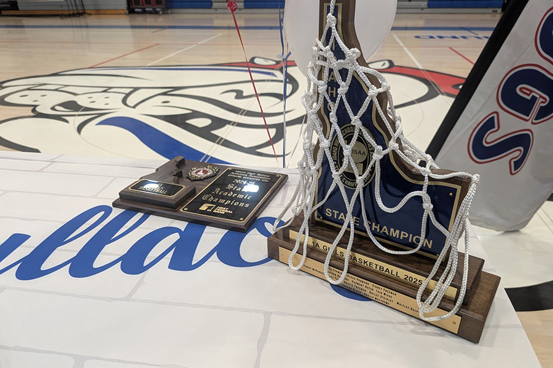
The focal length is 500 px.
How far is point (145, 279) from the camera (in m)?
0.737
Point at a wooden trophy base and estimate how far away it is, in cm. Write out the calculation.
Location: (396, 289)
Endpoints: (267, 248), (486, 316)
Apparent span = √((486 − 267)² + (316 − 248)²) = 229 px
Real span ≈ 30.4 cm
Distance = focal length × real span ÷ apparent span = 500 × 30.4 ÷ 229 = 66.4 cm
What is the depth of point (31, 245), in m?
0.817
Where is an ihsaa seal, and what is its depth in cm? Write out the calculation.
Location: (357, 156)
Endpoints: (348, 124), (356, 187)
Apparent span = √((356 − 348)² + (187 − 124)²) = 64 px
Real span ≈ 8.6 cm
Distance = focal length × real span ÷ apparent span = 500 × 8.6 ÷ 64 = 67.2 cm
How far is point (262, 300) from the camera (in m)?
0.693
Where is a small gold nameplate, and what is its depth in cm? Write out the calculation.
Location: (372, 291)
Endpoints: (278, 253), (459, 325)
Apparent span = √((459 − 278)² + (325 − 253)²) = 195 px
Real span ≈ 26.3 cm
Distance = focal length × real span ÷ apparent span = 500 × 26.3 ÷ 195 = 67.4 cm
